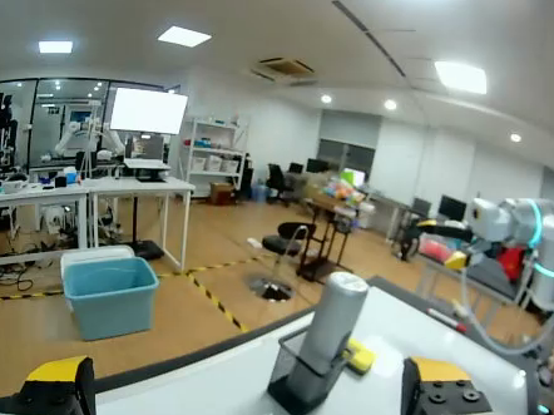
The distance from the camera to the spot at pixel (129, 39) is 2964 mm.
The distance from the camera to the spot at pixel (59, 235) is 2147 mm.
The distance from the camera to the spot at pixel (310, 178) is 5118 mm.
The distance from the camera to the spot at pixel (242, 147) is 5261 mm.
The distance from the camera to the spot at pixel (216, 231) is 3254 mm.
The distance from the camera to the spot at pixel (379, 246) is 4413 mm.
